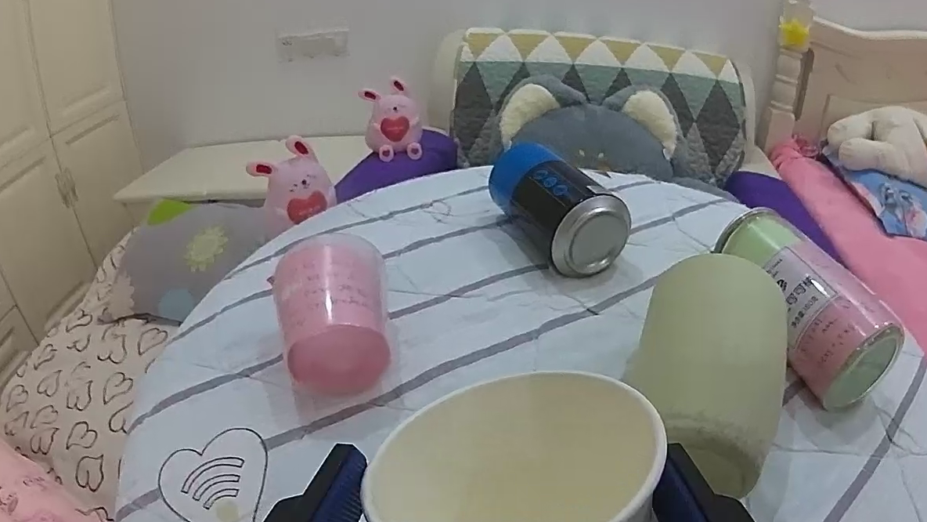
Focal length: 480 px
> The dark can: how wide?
around 2.3 inches
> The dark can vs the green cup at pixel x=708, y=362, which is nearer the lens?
the green cup
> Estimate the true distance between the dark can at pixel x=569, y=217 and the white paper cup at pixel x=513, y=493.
around 8.1 inches
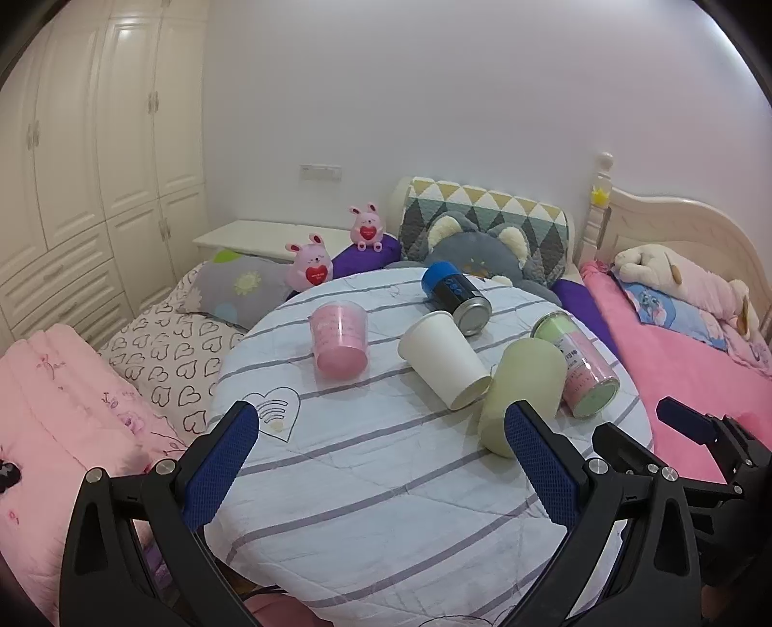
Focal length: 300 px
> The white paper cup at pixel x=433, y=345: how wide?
around 2.3 inches
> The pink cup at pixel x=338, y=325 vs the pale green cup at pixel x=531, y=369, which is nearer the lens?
the pale green cup
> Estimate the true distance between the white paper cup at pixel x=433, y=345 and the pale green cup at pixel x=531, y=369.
around 3.9 inches
